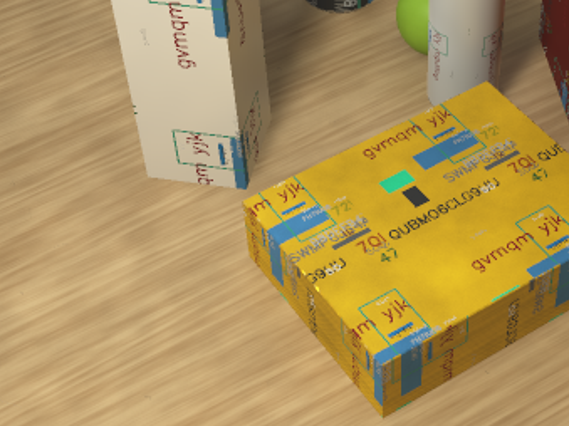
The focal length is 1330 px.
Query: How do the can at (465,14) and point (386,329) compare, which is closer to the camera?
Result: point (386,329)
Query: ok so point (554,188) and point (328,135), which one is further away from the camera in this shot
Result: point (328,135)
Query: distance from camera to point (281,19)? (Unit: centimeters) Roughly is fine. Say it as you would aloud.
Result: one hundred seven centimetres
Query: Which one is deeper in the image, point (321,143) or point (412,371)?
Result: point (321,143)
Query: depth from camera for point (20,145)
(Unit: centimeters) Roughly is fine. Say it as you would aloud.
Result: ninety-nine centimetres
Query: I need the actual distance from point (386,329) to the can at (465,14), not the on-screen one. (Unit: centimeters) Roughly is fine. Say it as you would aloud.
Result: twenty-five centimetres
